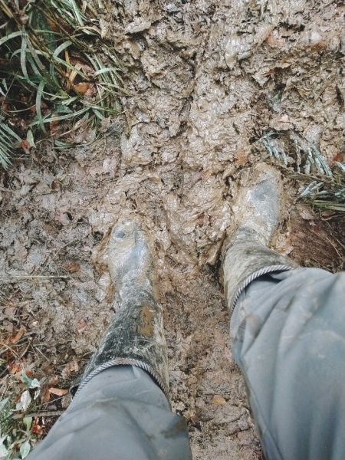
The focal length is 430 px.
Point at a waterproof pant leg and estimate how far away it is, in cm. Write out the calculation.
Position in the image: (117, 422)
Edges: (33, 450), (180, 416)
Span in pixels = sqrt((180 - 33)**2 + (450 - 416)**2) = 151 px
Actual span ~ 21.4 cm
Depth = focal length * actual span / span in pixels = 430 * 21.4 / 151 = 60.9 cm
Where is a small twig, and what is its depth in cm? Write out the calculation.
Position in the image: (47, 413)
Edges: (27, 415), (63, 412)
Span in pixels = sqrt((63 - 27)**2 + (415 - 412)**2) = 36 px
Actual span ~ 7.8 cm
Depth = focal length * actual span / span in pixels = 430 * 7.8 / 36 = 93.2 cm
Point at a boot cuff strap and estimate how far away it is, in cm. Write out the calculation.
Position in the image: (125, 363)
Edges: (90, 372), (160, 377)
Span in pixels = sqrt((160 - 90)**2 + (377 - 372)**2) = 70 px
Actual span ~ 11.7 cm
Depth = focal length * actual span / span in pixels = 430 * 11.7 / 70 = 71.9 cm
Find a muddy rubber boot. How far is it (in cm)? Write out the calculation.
Position in the image: (132, 310)
Edges: (130, 221), (133, 365)
Span in pixels = sqrt((133 - 130)**2 + (365 - 221)**2) = 144 px
Actual span ~ 29.1 cm
Depth = focal length * actual span / span in pixels = 430 * 29.1 / 144 = 86.9 cm
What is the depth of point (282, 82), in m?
0.882
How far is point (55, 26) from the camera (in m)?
0.795
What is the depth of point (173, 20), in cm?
84.2
